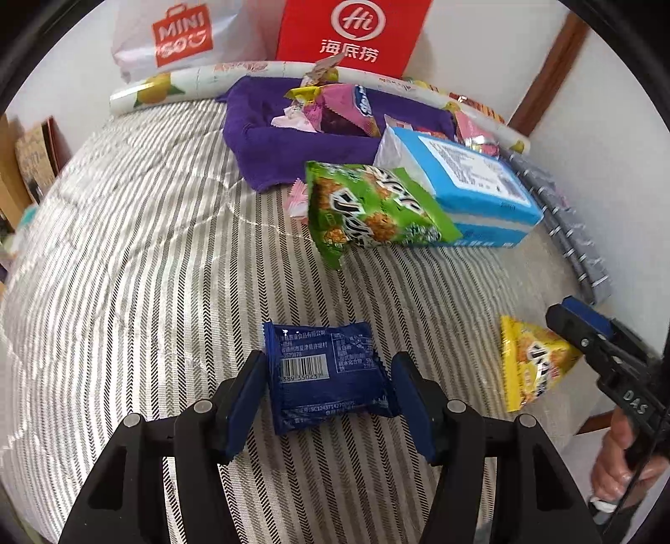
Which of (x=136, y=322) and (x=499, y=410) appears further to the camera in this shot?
(x=499, y=410)

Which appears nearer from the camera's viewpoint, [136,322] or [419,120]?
[136,322]

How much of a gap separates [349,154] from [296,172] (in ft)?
0.158

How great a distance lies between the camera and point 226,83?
0.249 meters

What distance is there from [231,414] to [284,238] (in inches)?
4.75

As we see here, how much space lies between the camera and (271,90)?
0.266 meters

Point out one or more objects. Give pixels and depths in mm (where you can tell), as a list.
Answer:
- dark blue snack packet (330, 376): 112 mm
- rolled lemon-print mat (167, 90)
- white plastic bag (180, 37)
- light blue box (468, 184): 153 mm
- red paper bag (351, 33)
- purple cloth basket (268, 138): 163 mm

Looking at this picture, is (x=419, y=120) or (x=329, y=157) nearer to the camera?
(x=329, y=157)

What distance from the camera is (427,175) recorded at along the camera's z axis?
0.480ft

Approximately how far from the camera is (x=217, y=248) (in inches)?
5.95

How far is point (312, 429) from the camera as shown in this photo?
113mm

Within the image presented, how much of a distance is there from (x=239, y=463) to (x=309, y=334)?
0.074m

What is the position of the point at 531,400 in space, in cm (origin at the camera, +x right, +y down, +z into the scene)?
(14.5, 7.9, 13.0)

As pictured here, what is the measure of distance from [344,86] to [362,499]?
11.32 inches

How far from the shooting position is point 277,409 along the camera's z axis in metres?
0.103

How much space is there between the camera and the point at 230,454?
6.1 centimetres

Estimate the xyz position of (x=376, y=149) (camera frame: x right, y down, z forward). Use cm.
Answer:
(4.0, -12.3, 19.9)

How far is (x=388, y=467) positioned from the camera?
0.109 meters
